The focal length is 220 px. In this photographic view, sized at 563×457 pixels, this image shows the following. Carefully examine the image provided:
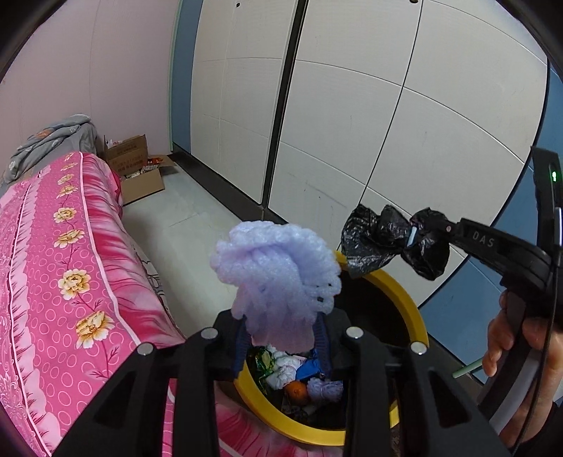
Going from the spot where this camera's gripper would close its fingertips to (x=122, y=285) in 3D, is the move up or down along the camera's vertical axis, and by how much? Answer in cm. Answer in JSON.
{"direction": "down", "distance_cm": 2.3}

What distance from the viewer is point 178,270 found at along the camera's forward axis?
34.55 inches

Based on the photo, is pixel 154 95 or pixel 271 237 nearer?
pixel 271 237

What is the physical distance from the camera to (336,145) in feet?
1.958

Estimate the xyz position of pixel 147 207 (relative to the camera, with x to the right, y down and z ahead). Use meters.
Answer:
(-0.820, -0.197, 1.131)

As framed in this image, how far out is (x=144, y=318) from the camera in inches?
7.83

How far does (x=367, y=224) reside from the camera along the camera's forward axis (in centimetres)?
19.8

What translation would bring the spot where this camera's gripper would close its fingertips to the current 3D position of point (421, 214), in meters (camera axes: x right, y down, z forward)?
(0.148, -0.061, 0.061)

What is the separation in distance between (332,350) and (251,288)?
4.0 cm

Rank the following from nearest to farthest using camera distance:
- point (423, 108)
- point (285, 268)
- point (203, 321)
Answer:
1. point (285, 268)
2. point (423, 108)
3. point (203, 321)

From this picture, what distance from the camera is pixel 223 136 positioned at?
3.146 ft

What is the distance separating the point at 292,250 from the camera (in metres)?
0.095

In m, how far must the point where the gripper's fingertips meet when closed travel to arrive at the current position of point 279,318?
0.041

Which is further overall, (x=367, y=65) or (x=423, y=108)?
(x=367, y=65)

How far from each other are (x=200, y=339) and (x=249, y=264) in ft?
0.120

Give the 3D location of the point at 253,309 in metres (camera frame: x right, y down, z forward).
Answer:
(-0.012, 0.029, 0.086)

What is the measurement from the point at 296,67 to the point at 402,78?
1.135ft

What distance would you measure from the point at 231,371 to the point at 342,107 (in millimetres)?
656

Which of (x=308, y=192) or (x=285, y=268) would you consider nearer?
(x=285, y=268)

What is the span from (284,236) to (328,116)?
24.19 inches

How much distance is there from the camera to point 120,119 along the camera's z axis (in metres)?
1.020

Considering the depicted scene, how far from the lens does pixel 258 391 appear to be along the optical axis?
171 mm

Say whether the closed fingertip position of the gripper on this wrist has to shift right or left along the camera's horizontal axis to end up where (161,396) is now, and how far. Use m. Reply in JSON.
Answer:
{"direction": "left", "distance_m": 0.041}

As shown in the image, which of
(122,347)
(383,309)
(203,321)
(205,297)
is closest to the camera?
(122,347)

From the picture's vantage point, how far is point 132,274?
0.251 m

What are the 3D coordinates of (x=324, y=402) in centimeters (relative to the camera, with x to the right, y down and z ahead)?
(8.2, 31.2, 32.0)

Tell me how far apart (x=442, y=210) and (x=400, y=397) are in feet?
1.852
